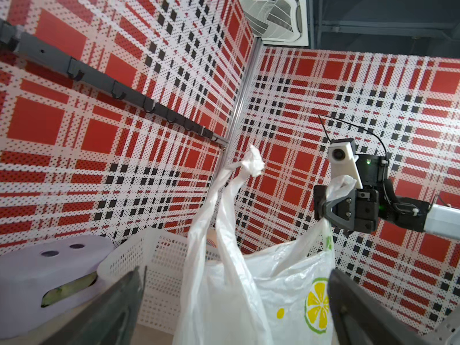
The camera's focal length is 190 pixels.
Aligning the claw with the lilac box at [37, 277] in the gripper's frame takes 334 mm left and 214 mm down.
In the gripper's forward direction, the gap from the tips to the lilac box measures 156 mm.
